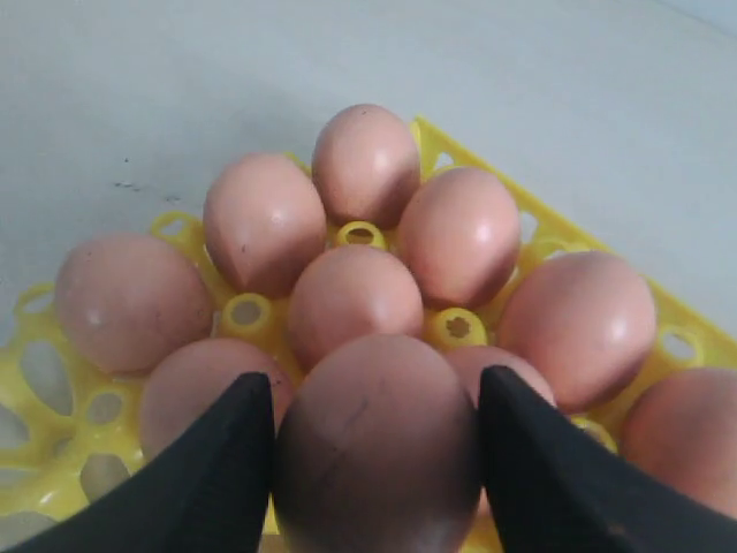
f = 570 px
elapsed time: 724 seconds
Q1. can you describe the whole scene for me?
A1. a yellow plastic egg tray sits on a plain, pale grey surface, with a bunch of brown eggs resting in it. two dark gripper fingers reach in from the bottom of the view, with one egg right between them. some of the tray's spots on the left are empty.

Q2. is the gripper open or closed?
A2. it's partly open, with its fingers on either side of an egg.

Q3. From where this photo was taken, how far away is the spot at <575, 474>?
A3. 7.7 cm.

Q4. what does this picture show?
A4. it shows a dark two-fingered gripper with an egg between its fingers, over a yellow tray of brown eggs.

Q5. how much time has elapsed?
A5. 724 seconds have elapsed.

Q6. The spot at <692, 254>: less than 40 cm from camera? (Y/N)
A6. Y.

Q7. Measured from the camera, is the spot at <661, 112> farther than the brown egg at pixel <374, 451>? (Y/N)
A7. Y.

